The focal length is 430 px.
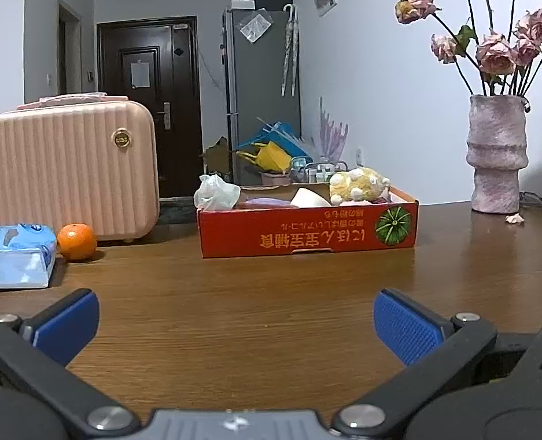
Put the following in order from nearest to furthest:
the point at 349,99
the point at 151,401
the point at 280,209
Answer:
the point at 151,401 < the point at 280,209 < the point at 349,99

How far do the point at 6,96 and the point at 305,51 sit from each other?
214.7cm

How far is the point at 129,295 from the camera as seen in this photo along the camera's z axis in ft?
1.636

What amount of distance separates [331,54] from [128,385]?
8.042ft

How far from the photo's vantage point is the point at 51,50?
9.768 feet

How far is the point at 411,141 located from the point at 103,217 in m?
1.292

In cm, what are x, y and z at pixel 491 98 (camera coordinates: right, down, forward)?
(44.1, -23.1, 75.5)

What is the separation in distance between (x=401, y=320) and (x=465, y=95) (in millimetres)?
1301

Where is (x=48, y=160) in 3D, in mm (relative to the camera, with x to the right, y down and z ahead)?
(-361, -93, 635)

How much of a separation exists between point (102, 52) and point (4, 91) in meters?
2.334

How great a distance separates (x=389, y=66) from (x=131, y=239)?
4.716 feet

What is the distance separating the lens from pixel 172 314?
44.9 cm

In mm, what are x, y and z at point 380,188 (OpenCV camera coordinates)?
(170, -47, 656)

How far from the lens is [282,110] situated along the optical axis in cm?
328.8

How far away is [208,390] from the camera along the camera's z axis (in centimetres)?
31.8

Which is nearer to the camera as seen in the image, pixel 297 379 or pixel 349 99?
pixel 297 379

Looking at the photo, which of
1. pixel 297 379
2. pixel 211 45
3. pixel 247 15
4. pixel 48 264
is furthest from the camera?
pixel 211 45

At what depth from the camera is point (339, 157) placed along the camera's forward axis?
249.8cm

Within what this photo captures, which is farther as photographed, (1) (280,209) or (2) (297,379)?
(1) (280,209)

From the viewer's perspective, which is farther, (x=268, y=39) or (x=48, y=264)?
(x=268, y=39)

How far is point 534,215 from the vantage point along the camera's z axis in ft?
2.550

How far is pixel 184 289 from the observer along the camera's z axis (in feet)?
1.697

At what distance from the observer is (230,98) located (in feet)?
10.523
